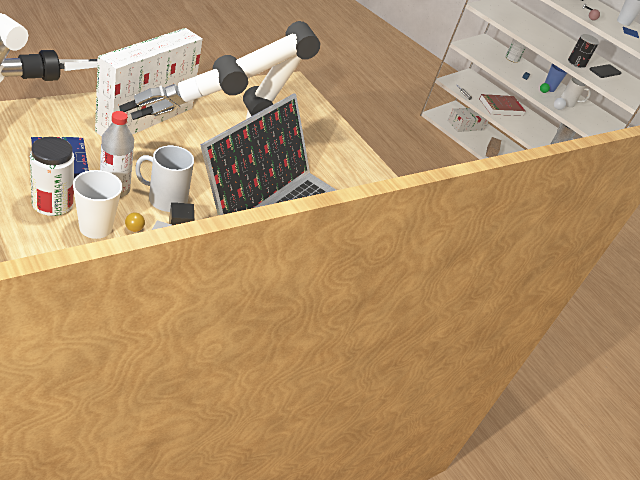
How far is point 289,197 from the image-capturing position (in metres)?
1.62

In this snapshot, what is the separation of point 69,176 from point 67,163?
0.03m

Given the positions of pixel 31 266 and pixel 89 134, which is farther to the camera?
pixel 89 134

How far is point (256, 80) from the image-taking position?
1984mm

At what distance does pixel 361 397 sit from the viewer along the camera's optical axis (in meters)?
1.21

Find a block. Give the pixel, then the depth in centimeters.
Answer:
(181, 213), 144.5 centimeters

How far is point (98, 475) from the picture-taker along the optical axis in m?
0.90

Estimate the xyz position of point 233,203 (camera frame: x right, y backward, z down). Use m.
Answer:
(-0.185, -1.497, -0.078)

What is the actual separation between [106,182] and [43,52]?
436mm

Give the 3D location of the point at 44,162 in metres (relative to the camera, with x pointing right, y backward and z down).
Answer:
(-0.519, -1.321, -0.146)

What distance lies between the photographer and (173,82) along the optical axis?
1.68m

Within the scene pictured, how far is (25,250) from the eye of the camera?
4.378 feet

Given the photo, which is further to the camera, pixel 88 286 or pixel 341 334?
pixel 341 334

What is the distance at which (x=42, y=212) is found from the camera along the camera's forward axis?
1402mm

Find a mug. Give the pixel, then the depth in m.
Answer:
[166, 179], 1.448 m

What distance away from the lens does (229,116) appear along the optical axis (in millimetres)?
1822

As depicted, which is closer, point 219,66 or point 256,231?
point 256,231

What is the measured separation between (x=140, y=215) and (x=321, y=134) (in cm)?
62.0

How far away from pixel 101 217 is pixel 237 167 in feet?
0.99
